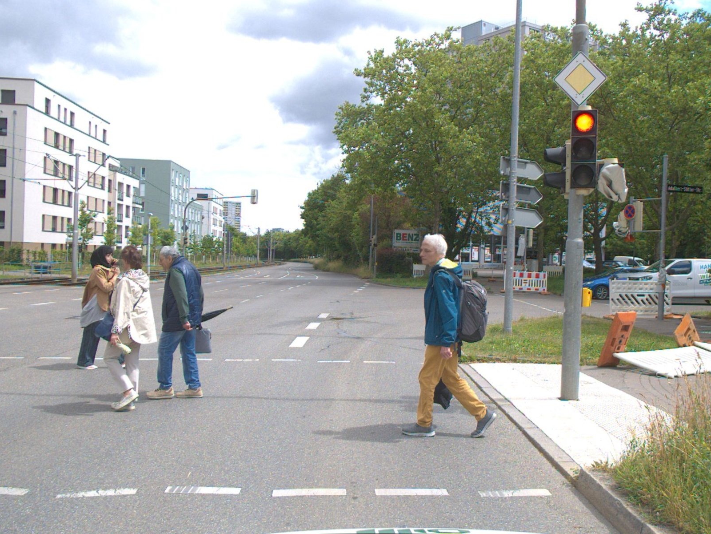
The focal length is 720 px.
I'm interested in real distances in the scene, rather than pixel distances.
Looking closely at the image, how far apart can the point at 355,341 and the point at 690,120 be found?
2343cm

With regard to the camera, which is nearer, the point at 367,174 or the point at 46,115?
the point at 367,174

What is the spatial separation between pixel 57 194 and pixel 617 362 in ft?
257

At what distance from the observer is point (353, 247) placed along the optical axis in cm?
7080

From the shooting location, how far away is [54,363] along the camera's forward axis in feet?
34.0

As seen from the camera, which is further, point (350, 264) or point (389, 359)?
point (350, 264)

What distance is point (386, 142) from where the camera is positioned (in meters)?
41.9

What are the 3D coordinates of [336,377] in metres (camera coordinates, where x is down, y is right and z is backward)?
(1.41, -0.26, -9.66)

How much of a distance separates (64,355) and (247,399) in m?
4.67

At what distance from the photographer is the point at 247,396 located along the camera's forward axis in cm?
811

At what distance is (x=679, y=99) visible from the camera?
3085 centimetres

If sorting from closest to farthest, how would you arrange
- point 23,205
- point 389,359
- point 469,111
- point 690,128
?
point 389,359
point 690,128
point 469,111
point 23,205

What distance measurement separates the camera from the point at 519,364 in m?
10.7

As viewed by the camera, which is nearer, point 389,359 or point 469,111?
point 389,359

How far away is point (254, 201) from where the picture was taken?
174ft

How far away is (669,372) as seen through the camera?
990 centimetres

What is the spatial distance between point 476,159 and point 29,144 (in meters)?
50.9

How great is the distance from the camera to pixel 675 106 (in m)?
30.3

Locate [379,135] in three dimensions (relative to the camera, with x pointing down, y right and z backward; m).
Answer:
(-8.19, 1.57, -46.94)

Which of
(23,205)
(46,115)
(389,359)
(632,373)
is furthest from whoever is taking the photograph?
(46,115)

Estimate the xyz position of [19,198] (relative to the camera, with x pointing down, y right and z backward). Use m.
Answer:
(-6.37, -32.82, -71.01)

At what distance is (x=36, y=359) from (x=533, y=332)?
9066 millimetres

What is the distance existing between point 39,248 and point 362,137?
47319 millimetres
